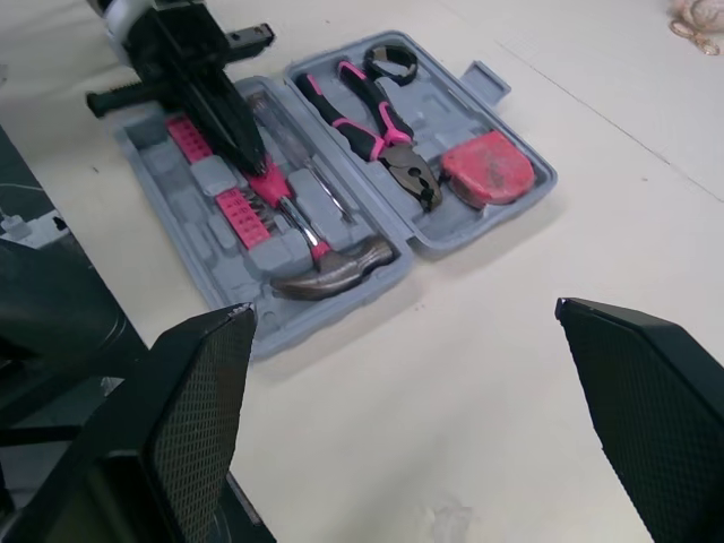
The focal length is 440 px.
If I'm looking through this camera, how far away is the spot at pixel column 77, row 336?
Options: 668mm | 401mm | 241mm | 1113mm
401mm
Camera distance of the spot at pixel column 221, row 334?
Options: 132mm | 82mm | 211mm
82mm
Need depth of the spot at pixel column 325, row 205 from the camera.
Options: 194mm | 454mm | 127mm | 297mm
297mm
